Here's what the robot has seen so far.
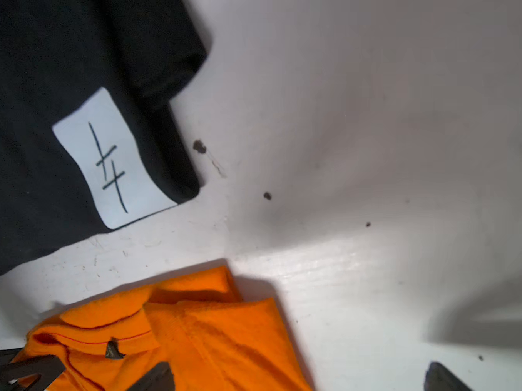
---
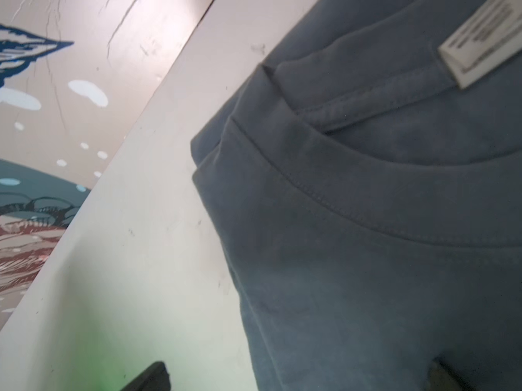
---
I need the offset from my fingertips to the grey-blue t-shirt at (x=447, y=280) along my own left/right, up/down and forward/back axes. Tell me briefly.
2.1 in right, 1.2 in up and 0.5 in forward, gripper frame.
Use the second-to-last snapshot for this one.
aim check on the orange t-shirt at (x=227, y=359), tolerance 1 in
no
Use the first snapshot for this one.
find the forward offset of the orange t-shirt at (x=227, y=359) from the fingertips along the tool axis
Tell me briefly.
1.1 in or so.
